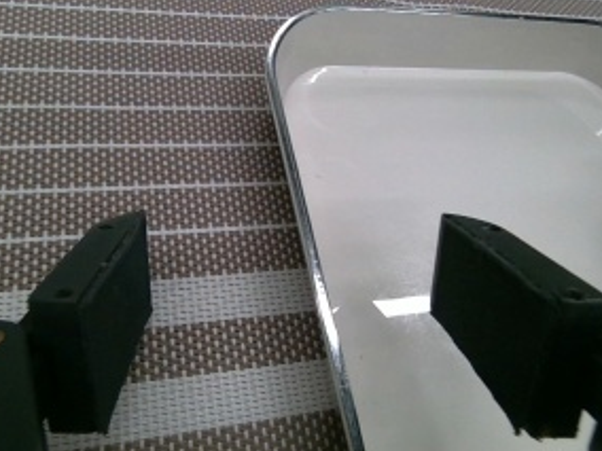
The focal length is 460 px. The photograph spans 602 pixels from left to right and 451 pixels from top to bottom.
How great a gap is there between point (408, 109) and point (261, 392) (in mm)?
103

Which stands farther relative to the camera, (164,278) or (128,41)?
(128,41)

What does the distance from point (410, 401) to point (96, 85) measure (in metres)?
0.118

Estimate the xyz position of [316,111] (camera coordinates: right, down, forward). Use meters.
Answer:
(0.005, -0.036, 0.145)

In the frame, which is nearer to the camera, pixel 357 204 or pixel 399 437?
pixel 399 437

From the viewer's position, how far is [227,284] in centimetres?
11.2

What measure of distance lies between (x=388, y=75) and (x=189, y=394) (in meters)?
0.122

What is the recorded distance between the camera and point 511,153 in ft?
0.535

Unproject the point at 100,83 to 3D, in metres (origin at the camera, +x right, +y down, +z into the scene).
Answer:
(-0.057, -0.041, 0.125)

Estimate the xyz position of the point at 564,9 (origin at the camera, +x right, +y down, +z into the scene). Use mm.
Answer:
(116, -96, 215)

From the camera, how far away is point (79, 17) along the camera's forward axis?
0.132m

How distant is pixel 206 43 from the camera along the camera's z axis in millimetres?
143

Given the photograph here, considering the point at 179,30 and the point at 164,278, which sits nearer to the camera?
the point at 164,278

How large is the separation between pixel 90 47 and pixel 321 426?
0.398ft

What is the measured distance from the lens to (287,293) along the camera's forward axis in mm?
116

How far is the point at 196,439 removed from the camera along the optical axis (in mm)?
96

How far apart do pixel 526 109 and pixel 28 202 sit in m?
0.168

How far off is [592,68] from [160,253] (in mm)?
181

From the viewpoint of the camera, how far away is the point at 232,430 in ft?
0.325

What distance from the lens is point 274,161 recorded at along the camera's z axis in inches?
5.19

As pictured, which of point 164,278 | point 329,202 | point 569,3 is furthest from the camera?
point 569,3

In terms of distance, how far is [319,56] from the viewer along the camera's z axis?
14.9cm

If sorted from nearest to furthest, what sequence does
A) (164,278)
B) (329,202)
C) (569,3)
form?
(164,278), (329,202), (569,3)
